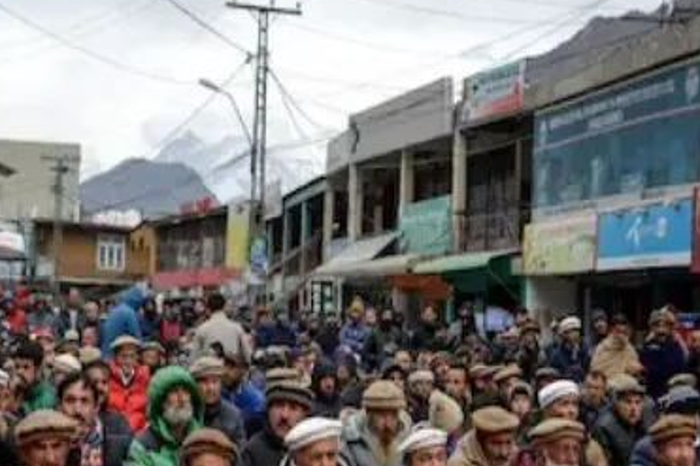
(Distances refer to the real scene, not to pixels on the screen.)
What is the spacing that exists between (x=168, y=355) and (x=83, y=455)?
7042 millimetres

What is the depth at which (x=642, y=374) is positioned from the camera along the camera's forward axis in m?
11.9

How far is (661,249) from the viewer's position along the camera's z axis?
1963 cm

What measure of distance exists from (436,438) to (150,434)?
71.7 inches

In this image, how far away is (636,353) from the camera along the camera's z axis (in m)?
12.5

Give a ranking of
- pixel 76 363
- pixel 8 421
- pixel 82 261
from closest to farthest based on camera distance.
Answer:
pixel 8 421, pixel 76 363, pixel 82 261

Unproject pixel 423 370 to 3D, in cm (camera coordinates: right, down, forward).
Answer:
(61, 115, 1077)

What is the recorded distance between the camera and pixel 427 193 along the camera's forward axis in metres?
33.3

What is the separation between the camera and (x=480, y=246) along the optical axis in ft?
92.7

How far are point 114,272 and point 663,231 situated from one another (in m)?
47.9

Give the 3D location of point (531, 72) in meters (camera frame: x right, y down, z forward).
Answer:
(3.65, -3.23, 26.51)

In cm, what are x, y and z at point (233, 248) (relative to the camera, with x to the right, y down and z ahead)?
(-450, 58, 4963)

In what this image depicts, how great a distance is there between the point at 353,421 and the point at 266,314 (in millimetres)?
13426

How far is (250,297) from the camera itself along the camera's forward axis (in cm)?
3861

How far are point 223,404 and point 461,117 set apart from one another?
21.3 metres

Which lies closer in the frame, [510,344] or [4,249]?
[510,344]

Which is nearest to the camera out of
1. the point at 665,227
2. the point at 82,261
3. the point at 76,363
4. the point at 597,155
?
the point at 76,363

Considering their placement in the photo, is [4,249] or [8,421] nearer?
[8,421]

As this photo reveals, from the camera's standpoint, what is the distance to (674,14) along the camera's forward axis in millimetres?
24134

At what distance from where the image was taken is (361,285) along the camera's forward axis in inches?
1359

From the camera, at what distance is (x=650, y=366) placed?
40.0ft

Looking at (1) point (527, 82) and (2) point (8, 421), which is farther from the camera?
(1) point (527, 82)

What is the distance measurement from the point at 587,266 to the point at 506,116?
5.81m
